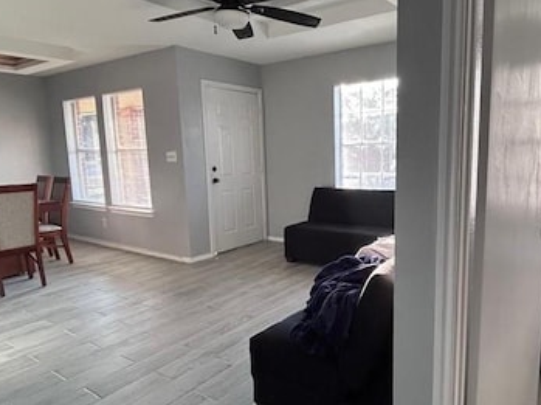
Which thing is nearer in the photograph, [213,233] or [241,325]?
[241,325]

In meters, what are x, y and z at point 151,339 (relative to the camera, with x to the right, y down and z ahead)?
(-0.81, 0.96, 2.93)

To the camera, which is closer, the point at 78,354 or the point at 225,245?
the point at 78,354

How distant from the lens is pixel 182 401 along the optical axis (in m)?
2.19

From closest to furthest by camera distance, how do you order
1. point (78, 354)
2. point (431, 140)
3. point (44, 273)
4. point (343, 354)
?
point (431, 140), point (343, 354), point (78, 354), point (44, 273)

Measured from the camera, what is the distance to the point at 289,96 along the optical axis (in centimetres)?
536

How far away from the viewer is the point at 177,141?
15.7 feet

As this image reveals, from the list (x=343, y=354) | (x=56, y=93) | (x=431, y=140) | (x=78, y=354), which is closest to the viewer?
(x=431, y=140)

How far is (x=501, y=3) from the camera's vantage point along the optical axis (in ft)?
3.81

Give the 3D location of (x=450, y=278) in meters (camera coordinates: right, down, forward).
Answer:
(0.54, 0.23, 1.14)

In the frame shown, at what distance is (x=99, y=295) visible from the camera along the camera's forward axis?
3931 mm

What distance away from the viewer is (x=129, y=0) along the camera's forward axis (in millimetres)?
3328

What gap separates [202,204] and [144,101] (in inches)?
55.0

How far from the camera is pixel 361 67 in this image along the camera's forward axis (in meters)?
4.64

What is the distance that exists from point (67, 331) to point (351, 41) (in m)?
3.82

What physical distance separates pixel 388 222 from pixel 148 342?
8.79ft

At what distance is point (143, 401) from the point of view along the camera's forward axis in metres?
2.23

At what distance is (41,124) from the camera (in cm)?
676

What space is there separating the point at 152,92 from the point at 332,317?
4059mm

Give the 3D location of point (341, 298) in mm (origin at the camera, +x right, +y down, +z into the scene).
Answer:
(319, 418, 1710)

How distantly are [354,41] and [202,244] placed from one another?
293cm

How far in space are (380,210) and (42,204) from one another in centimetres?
385

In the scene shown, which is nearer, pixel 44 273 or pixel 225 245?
pixel 44 273
